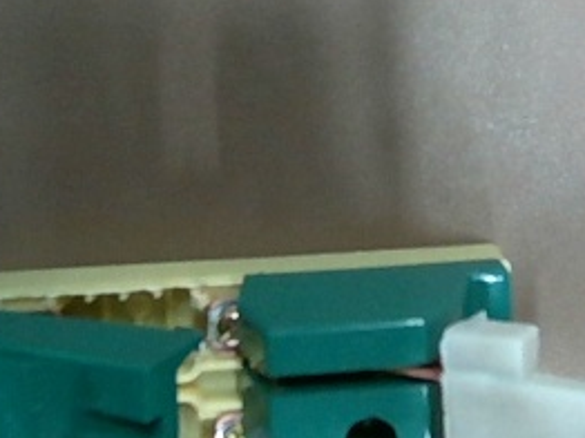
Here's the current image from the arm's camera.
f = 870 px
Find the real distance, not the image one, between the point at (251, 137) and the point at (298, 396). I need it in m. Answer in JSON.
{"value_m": 0.06}
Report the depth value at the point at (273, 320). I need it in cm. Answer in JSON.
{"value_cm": 15}
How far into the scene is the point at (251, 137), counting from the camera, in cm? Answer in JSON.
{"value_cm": 19}
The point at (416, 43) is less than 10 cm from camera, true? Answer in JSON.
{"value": false}
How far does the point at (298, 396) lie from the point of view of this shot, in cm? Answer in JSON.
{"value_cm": 15}
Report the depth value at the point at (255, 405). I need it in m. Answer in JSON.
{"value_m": 0.15}
